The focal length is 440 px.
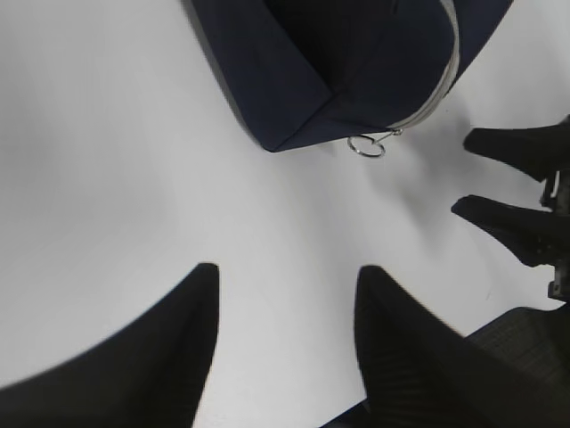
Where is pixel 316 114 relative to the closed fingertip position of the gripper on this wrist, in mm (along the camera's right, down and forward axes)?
(18, -87, 164)

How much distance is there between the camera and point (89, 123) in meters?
0.334

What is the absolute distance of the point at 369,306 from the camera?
109 mm

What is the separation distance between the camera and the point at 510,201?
466 mm

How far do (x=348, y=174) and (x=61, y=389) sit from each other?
359 millimetres

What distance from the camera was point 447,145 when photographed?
0.449 m

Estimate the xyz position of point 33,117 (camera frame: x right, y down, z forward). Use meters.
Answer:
(-0.183, -0.060, 0.321)

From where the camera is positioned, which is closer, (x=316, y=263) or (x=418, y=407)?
(x=418, y=407)

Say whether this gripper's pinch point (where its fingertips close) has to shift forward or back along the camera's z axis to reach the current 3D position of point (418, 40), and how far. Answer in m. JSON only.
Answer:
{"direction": "forward", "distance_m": 0.096}

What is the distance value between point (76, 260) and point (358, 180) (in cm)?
24.4

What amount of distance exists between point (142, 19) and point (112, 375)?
35.6 centimetres

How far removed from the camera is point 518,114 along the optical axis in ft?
1.612

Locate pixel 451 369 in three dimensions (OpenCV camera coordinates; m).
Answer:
(0.027, 0.027, 0.070)

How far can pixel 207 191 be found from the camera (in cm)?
35.6

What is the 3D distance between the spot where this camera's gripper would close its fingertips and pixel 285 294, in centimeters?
24.8

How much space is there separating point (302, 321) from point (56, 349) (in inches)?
7.15

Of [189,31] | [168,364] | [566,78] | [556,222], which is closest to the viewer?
[168,364]

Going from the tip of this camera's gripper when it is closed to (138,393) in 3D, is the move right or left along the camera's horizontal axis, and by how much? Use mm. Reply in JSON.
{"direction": "left", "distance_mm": 22}

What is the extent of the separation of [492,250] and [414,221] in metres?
0.094

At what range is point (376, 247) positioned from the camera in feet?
1.315

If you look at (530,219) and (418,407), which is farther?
(530,219)

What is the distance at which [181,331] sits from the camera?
0.278ft

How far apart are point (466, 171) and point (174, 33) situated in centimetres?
31.1

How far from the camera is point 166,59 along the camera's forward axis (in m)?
0.363

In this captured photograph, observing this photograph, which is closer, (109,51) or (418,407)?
(418,407)

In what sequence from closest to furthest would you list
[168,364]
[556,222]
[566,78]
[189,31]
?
[168,364]
[556,222]
[189,31]
[566,78]

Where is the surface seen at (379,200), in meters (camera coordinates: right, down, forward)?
(0.089, 0.001, 0.411)
